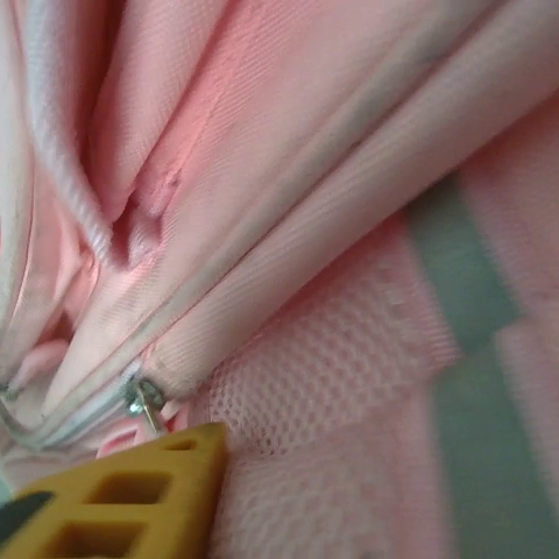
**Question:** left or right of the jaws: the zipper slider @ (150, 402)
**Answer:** Left

